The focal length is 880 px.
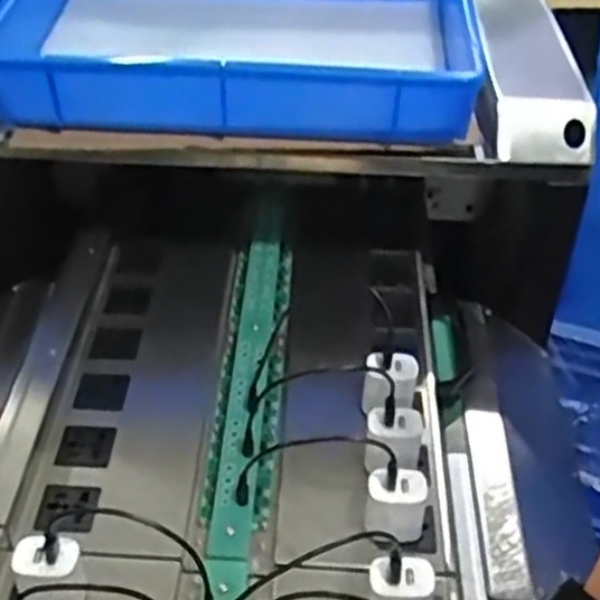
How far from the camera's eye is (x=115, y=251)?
854 mm

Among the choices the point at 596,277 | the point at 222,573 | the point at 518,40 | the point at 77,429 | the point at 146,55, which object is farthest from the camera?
the point at 518,40

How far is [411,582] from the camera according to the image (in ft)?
1.80

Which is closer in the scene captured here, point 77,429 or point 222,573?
point 222,573

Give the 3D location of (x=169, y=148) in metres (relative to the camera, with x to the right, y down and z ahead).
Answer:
(-0.113, -0.131, 0.759)

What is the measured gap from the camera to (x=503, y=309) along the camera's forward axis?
86.9 centimetres

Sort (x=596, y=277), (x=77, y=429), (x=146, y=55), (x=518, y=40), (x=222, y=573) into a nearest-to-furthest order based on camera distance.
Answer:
(x=222, y=573)
(x=77, y=429)
(x=146, y=55)
(x=596, y=277)
(x=518, y=40)

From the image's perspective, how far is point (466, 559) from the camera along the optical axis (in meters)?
0.64

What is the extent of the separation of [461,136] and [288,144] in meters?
0.15

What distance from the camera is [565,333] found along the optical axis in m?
0.93

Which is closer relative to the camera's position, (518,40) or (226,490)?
(226,490)

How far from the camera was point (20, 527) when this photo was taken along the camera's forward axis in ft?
2.06

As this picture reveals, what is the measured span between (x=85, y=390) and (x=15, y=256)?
1.000ft

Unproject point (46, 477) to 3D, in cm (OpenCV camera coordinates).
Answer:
(-19.3, 13.5, 66.3)

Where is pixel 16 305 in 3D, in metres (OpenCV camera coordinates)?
(-0.280, 0.005, 0.862)

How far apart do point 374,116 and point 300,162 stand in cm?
7.6

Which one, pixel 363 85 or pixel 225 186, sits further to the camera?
pixel 225 186

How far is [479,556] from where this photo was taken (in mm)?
645

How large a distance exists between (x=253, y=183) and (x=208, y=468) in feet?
1.17

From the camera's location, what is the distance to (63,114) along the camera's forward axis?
0.76 m

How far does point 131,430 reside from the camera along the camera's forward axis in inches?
27.72

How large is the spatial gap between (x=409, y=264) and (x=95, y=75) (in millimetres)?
354

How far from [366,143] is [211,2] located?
0.870 feet
